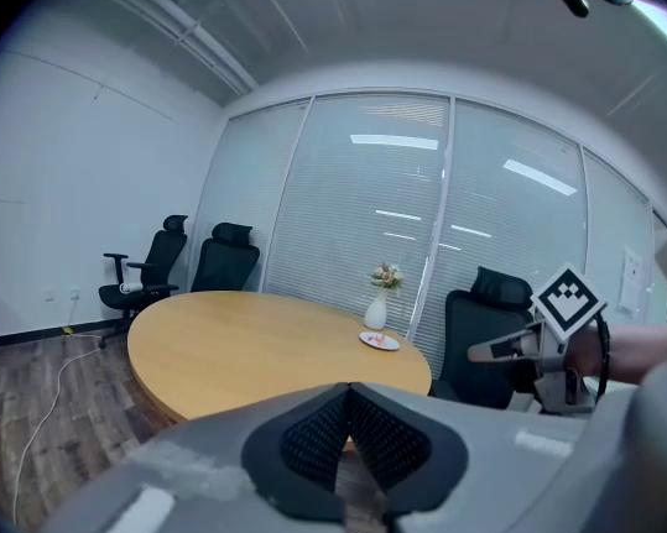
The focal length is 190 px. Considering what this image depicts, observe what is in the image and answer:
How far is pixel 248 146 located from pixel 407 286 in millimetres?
1829

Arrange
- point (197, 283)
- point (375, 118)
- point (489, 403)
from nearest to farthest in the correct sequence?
1. point (489, 403)
2. point (375, 118)
3. point (197, 283)

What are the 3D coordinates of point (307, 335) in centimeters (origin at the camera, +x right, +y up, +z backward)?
(-8.8, -23.0, -59.1)

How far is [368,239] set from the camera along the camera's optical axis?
113.1cm

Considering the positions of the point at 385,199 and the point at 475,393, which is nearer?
the point at 475,393

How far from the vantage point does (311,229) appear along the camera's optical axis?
4.149 feet

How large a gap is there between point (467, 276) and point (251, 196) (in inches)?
65.58

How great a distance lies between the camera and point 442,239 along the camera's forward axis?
38.53 inches

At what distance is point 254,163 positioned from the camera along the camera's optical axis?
149.3 cm

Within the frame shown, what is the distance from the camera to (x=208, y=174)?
1729 mm

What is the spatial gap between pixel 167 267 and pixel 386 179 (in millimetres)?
1887

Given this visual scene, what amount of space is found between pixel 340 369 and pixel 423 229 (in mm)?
917

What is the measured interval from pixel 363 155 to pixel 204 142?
5.927 ft

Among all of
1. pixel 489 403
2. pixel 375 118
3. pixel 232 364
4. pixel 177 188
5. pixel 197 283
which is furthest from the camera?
pixel 177 188

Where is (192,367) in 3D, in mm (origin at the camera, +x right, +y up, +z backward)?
(-275, -188, -281)

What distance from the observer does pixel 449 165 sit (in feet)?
3.171

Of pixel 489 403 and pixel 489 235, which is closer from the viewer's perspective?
pixel 489 403

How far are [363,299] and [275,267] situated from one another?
68.3 centimetres

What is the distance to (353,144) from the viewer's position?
119.5cm

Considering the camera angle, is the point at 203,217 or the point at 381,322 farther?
the point at 203,217

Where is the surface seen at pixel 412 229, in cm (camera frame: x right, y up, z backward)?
(46.2, 22.4, -104.1)

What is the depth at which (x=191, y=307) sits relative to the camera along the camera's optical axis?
0.578 metres

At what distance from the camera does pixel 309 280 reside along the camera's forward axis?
4.107 feet
